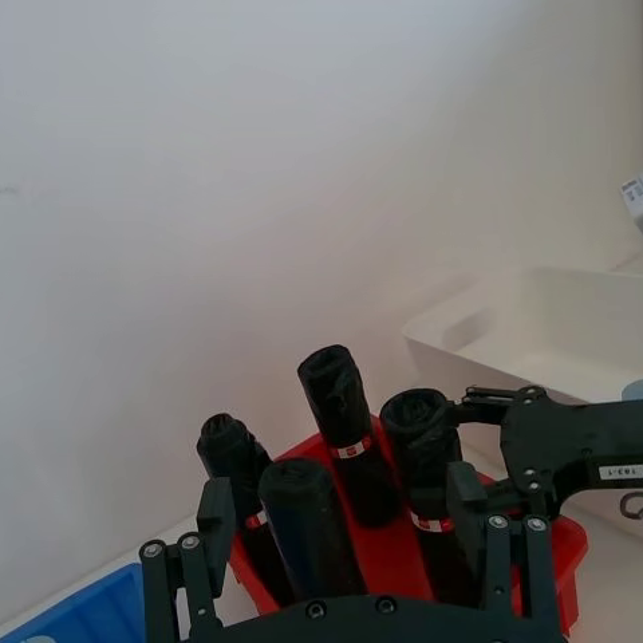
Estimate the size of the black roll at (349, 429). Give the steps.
Actual size ≈ 15.9 cm
Edges: (319, 349), (385, 522)
Size in the image = √((385 - 319)² + (522 - 349)²) = 185 px
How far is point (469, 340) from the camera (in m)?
0.59
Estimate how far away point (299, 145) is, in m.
0.53
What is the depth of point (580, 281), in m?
0.55
